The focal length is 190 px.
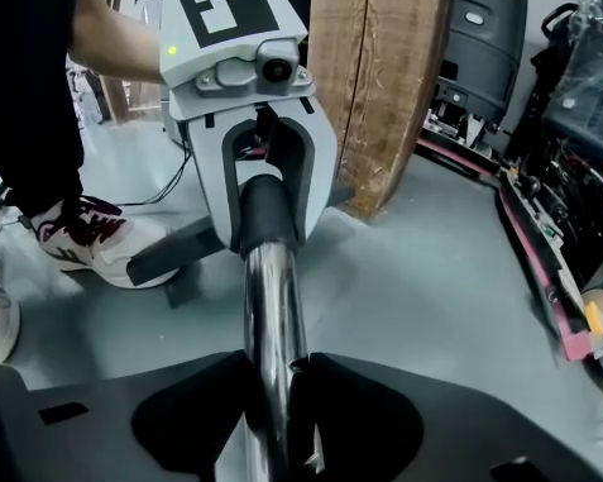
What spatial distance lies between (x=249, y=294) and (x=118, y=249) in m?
0.198

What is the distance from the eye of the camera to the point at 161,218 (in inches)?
11.37

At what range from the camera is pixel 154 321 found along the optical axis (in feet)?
0.546

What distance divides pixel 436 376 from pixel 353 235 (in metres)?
0.217

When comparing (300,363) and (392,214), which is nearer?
(300,363)

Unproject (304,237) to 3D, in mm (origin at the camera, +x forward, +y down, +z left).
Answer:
(138, -3, -2)

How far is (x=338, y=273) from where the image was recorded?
0.797 feet

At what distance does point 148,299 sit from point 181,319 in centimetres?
5.7

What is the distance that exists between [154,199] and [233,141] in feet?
1.088

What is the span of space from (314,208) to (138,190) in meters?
0.454

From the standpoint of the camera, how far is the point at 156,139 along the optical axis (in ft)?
1.966

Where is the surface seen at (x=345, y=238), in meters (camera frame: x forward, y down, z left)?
(0.289, -0.004, -0.067)

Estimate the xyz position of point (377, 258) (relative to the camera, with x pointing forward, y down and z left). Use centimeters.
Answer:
(26.9, 2.4, -11.0)

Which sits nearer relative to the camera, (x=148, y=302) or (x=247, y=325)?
(x=247, y=325)

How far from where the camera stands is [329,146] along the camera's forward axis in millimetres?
139

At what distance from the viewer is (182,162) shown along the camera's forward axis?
44.0 centimetres

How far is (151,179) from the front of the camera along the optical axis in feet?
1.263

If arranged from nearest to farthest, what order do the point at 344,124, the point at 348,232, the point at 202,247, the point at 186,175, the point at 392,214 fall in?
1. the point at 202,247
2. the point at 344,124
3. the point at 348,232
4. the point at 392,214
5. the point at 186,175

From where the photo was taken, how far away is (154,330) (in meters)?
0.160

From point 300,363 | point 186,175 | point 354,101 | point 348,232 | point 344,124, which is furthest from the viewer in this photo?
point 186,175

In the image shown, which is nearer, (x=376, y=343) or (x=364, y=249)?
(x=376, y=343)

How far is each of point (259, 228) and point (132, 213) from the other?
1.178ft

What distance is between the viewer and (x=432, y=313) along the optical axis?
0.714ft
